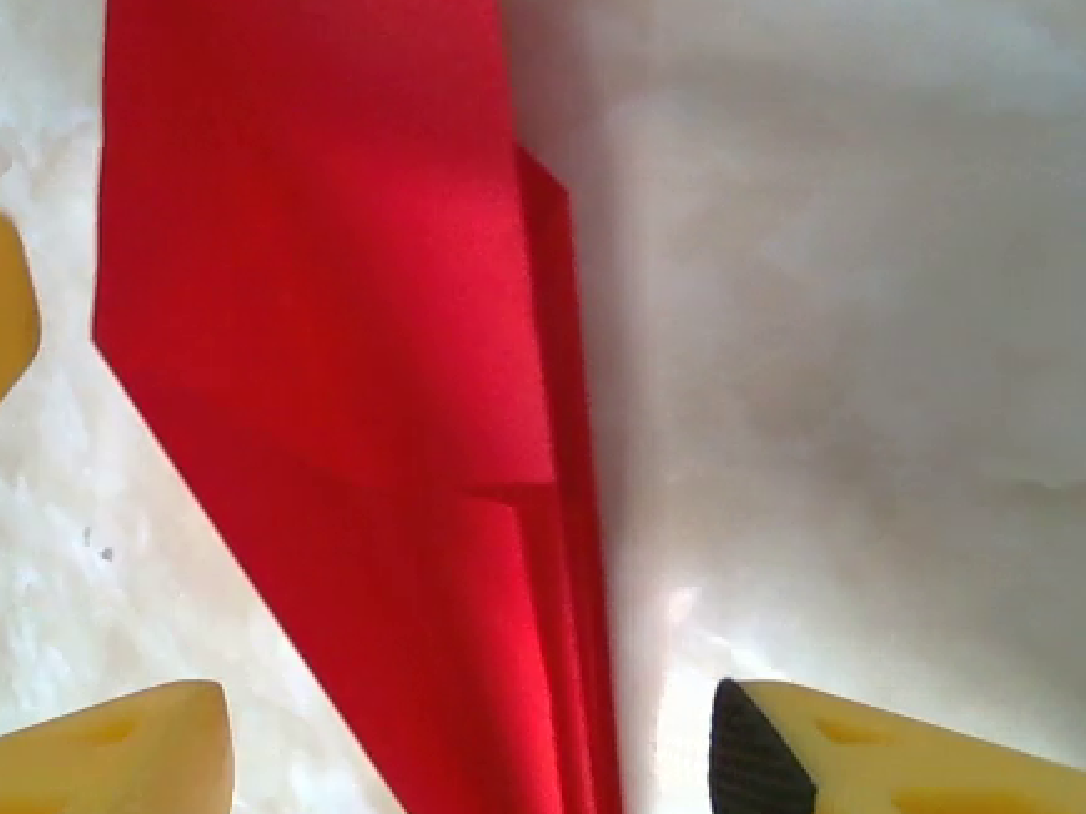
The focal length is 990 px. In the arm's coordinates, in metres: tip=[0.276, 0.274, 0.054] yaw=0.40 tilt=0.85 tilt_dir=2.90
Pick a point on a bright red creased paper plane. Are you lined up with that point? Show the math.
Bright red creased paper plane: at (335, 303)
Going straight down, the gripper lands at: (707, 636)
Gap right in the image ≈ -0.055 m
Gap up in the image ≈ 0.045 m
Image right, in the arm's axes = (cos(yaw), sin(yaw)) = (cos(0.40), sin(0.40)) = (0.921, 0.389)
Image up, in the arm's axes = (-sin(yaw), cos(yaw)) = (-0.389, 0.921)
Move = gap right × image right + gap up × image up = -0.055 × (0.921, 0.389) + 0.045 × (-0.389, 0.921) = (-0.068, 0.020) m
Target = tip + move = (0.276, 0.274) + (-0.068, 0.020) = (0.208, 0.294) m
Distance to move = √((-0.068)² + 0.020²) = 0.071 m
Lined up (within 0.02 m)? 0.071 ≥ 0.02, so no
